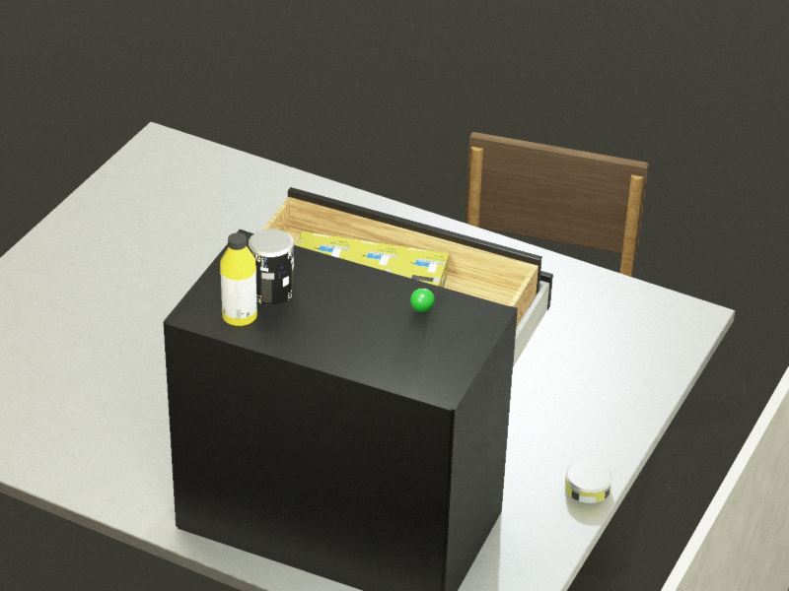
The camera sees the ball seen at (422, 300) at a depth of 3.40 metres.
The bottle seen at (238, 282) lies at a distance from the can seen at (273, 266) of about 0.07 metres.
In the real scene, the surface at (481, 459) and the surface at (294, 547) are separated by 0.37 metres, point to point.
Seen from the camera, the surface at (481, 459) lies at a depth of 3.49 metres.
